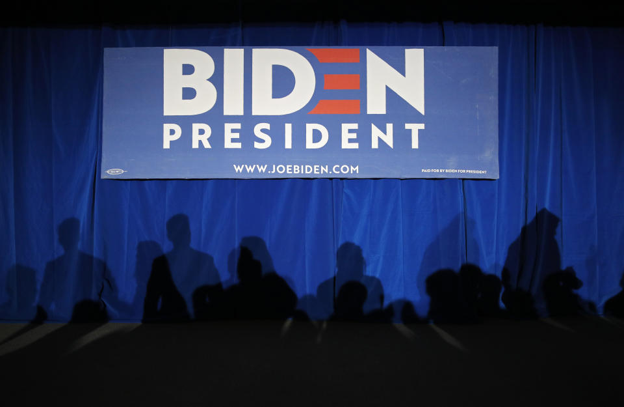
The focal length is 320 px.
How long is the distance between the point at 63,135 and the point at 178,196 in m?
1.15

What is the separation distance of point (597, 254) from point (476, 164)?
1.33m

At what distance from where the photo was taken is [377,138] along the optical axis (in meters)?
2.71

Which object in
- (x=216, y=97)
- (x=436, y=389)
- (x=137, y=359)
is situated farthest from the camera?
(x=216, y=97)

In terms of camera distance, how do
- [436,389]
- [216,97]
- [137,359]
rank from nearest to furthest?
[436,389] → [137,359] → [216,97]

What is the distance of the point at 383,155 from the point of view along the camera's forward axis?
2701mm

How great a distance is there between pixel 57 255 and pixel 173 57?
1979mm

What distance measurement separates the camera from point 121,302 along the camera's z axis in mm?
2764

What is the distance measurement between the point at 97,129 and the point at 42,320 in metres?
1.71

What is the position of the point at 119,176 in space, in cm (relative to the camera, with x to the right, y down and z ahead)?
(-163, -23, 271)

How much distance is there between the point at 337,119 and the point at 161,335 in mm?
2218

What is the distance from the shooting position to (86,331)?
8.35ft

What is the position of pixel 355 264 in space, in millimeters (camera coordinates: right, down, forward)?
(371, 524, 2746)

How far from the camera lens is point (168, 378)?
1836 mm

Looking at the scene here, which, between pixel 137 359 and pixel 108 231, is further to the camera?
pixel 108 231

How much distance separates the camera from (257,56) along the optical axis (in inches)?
108

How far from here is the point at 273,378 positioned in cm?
183

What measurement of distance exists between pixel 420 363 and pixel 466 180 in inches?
62.7

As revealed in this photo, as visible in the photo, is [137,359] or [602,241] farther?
[602,241]

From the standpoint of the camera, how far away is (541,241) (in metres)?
2.77

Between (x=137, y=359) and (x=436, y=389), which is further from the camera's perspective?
(x=137, y=359)

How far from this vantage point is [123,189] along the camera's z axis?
110 inches

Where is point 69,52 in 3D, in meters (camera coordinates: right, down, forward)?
(-2.14, -1.33, 2.83)
